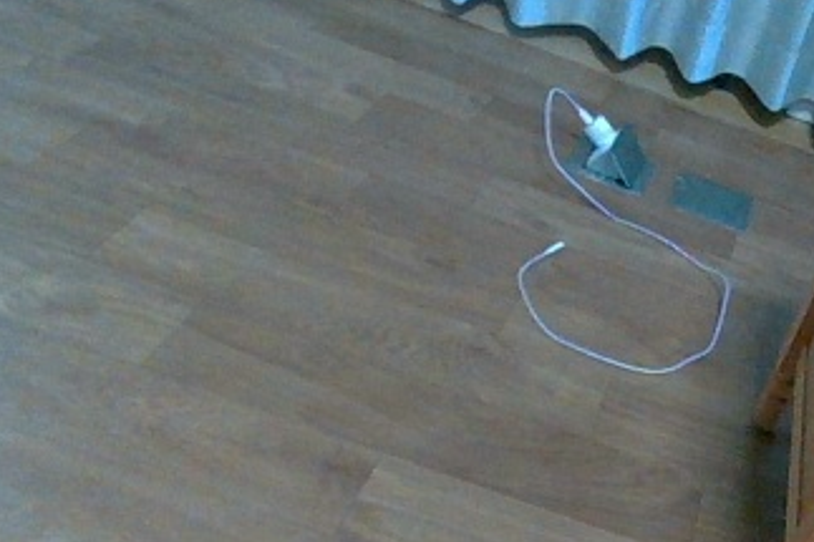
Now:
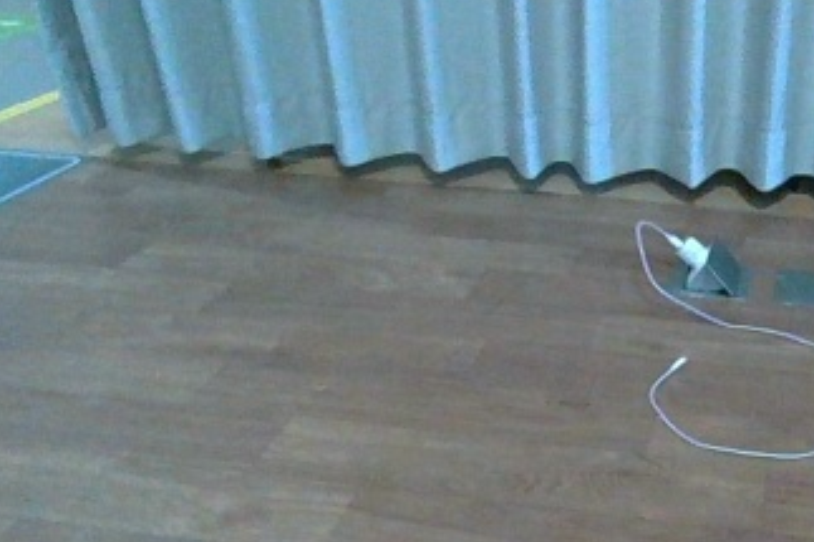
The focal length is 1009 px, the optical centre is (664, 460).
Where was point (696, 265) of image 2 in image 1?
[601, 147]
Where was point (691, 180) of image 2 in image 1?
[621, 50]
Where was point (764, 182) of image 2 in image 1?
[693, 73]
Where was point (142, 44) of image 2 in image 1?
out of view
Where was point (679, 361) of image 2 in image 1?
[556, 245]
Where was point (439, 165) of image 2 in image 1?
out of view
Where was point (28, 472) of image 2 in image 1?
out of view
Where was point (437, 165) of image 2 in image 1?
out of view
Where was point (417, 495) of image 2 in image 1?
[258, 324]
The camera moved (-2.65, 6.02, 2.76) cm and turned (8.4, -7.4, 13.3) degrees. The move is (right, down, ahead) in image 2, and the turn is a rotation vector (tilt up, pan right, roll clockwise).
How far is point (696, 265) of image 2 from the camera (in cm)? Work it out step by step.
In image 1: (601, 147)
Lens distortion: small
Corrected for the turn = (601, 147) rotated by (-8.4, 7.4, -13.3) degrees = (679, 310)
Parallax in y = 310 - 265 = 45 px
Pixels from centre = 310 - 460 = -150 px
Depth = (focal length · move down - pixels from centre · move ahead) / parallax = (1009 · 6.02 - (-150) · 2.76) / 45 = (6074.18 - (-414)) / 45 = 6488.18 / 45 = 144.2 cm
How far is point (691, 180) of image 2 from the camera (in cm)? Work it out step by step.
In image 1: (621, 50)
Lens distortion: small
Corrected for the turn = (621, 50) rotated by (-8.4, 7.4, -13.3) degrees = (677, 218)
Parallax in y = 218 - 180 = 38 px
Pixels from centre = 218 - 460 = -242 px
Depth = (focal length · move down - pixels from centre · move ahead) / parallax = (1009 · 6.02 - (-242) · 2.76) / 38 = (6074.18 - (-667.92)) / 38 = 6742.1 / 38 = 177.4 cm
